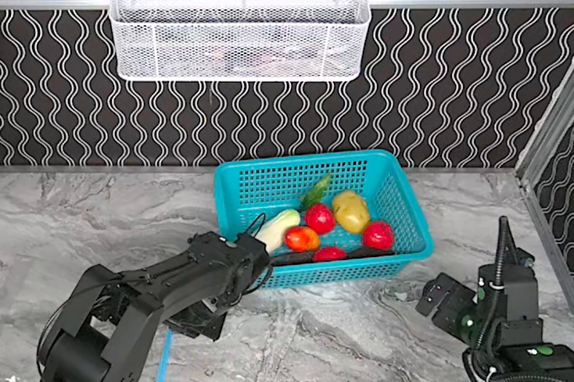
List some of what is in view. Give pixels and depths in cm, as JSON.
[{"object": "dark red apple toy", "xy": [321, 219], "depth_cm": 108.3}, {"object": "green leafy vegetable toy", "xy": [313, 197], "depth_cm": 111.6}, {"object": "yellow potato toy", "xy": [349, 211], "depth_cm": 110.3}, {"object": "red orange tomato toy", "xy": [299, 238], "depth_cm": 104.9}]
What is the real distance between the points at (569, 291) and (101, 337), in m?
0.926
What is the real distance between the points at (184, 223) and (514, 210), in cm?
65.9
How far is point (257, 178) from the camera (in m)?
1.116
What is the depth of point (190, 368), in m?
0.954
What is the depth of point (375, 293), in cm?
104.9
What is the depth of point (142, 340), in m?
0.578
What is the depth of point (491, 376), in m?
0.635
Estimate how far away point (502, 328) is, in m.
0.663
